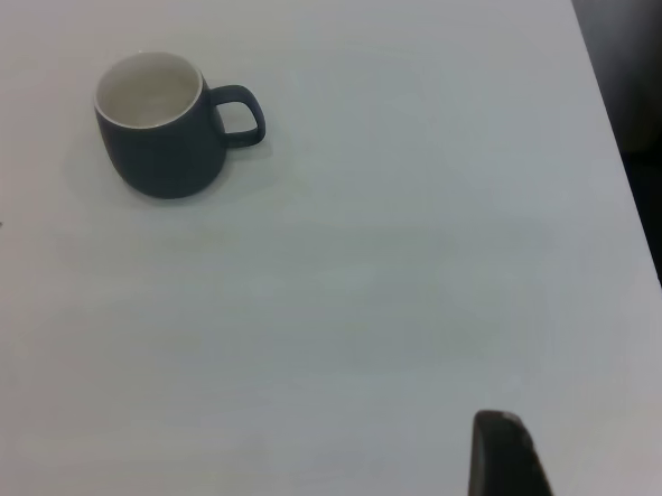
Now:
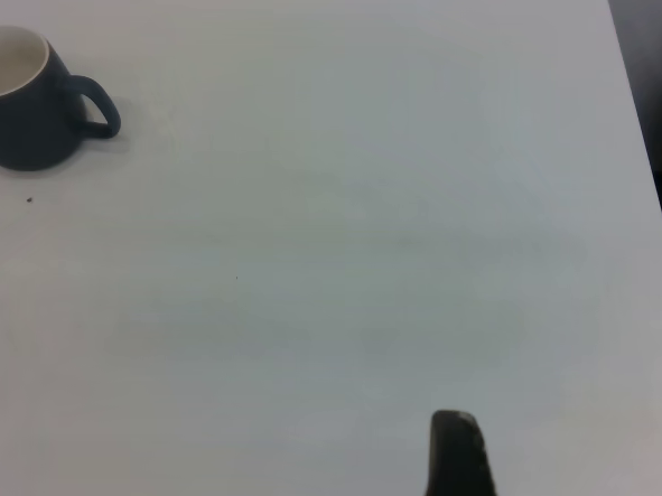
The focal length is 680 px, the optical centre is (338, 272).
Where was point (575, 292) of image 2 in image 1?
[550, 281]
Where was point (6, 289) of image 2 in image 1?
out of view
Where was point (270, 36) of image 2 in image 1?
[230, 40]
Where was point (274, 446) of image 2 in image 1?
[258, 457]
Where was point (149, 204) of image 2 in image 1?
[116, 219]
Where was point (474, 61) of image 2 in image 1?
[437, 54]
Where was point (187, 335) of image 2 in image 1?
[163, 350]
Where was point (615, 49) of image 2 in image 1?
[577, 34]
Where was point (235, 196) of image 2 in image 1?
[204, 206]
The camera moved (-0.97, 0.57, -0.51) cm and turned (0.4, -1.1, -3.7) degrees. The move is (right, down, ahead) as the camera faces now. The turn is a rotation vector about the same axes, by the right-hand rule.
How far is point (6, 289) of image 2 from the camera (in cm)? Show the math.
Same point in image 1: out of view, so can't triangulate
Depth: about 51.4 cm
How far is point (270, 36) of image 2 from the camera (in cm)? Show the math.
Same point in image 1: (230, 40)
Lens distortion: small
Without the rotation = (230, 40) rotated by (-0.4, 1.1, 3.7) degrees = (259, 40)
Parallax in x = 259 - 270 = -11 px
Pixels from centre = 259 - 338 = -79 px
Depth = (focal length * move right - pixels from centre * move ahead) / parallax = (680 * (-0.97) - (-79) * (-0.51)) / (-11) = (-659.6 - 40.29) / (-11) = -699.89 / (-11) = 63.6 cm
